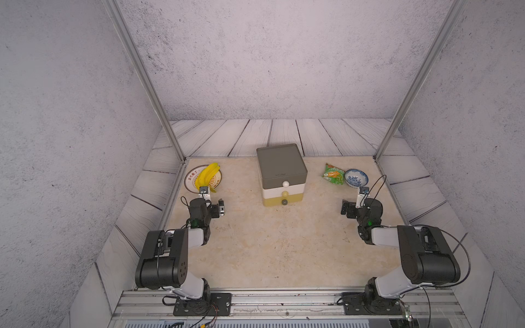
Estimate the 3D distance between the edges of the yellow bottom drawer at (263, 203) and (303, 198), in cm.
19.5
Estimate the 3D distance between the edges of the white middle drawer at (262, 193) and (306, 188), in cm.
20.1
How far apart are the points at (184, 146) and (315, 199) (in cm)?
80.5
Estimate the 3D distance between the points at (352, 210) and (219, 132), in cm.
77.7
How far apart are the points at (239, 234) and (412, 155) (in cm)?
89.1
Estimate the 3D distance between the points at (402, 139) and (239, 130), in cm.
84.5
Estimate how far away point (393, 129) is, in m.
1.090
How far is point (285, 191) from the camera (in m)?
0.946
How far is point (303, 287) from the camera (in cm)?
79.8
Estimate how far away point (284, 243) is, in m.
0.902
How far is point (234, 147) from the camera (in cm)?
122.6
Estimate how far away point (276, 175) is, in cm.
88.2
